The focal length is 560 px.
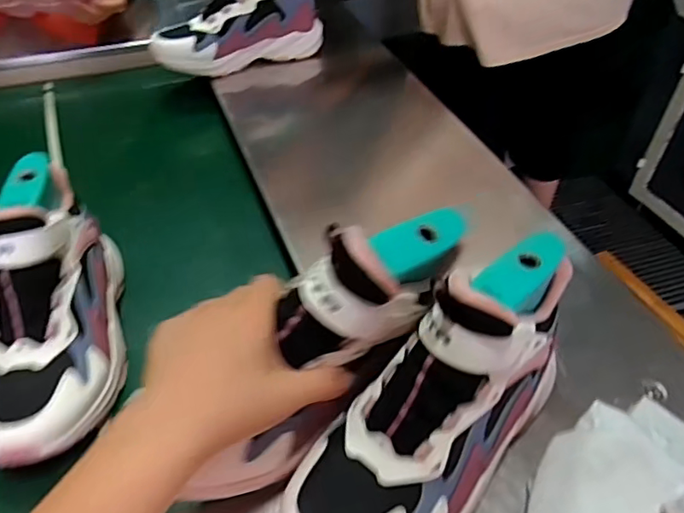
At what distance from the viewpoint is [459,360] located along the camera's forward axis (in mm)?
327

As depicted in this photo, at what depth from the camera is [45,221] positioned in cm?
46.1

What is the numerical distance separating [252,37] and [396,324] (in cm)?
61.3

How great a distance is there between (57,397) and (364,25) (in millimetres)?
1133

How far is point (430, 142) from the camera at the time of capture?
3.059ft

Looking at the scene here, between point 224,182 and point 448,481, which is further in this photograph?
point 224,182

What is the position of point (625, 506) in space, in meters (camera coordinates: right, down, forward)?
(0.188, 0.166, 0.364)

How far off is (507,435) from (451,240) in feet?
0.467

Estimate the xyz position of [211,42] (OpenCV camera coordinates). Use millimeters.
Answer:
(-186, -305, 809)

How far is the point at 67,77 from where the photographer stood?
91.2cm

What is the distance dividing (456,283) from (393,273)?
0.037 meters

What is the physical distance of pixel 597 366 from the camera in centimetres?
49.5

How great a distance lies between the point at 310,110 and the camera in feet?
3.116

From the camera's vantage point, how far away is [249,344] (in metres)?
0.327

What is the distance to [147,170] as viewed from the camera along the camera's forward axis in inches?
31.77

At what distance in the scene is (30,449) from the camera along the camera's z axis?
1.358ft

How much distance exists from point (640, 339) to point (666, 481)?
0.160 meters

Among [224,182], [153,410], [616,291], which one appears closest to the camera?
[153,410]

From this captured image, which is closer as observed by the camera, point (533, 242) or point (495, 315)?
point (495, 315)

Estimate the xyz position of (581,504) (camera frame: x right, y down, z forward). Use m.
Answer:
(0.162, 0.168, 0.373)

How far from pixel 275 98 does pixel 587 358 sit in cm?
61.0

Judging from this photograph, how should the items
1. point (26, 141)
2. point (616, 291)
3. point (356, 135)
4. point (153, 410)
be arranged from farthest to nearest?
1. point (356, 135)
2. point (26, 141)
3. point (616, 291)
4. point (153, 410)

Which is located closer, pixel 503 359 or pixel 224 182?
pixel 503 359
